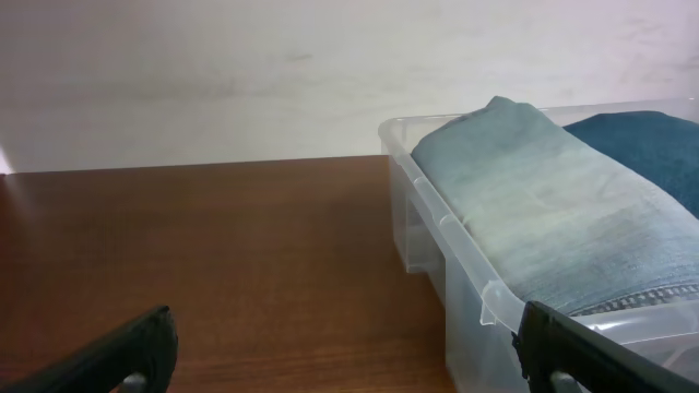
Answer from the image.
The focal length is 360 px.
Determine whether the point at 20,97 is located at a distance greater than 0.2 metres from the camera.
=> yes
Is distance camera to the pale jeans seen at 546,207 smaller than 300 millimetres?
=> yes
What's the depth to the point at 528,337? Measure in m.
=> roughly 0.091 metres
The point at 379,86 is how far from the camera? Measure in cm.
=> roughly 58.5 centimetres
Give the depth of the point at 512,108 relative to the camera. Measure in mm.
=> roughly 340 millimetres
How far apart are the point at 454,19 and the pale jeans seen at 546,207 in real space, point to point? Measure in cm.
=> roughly 40.9 centimetres
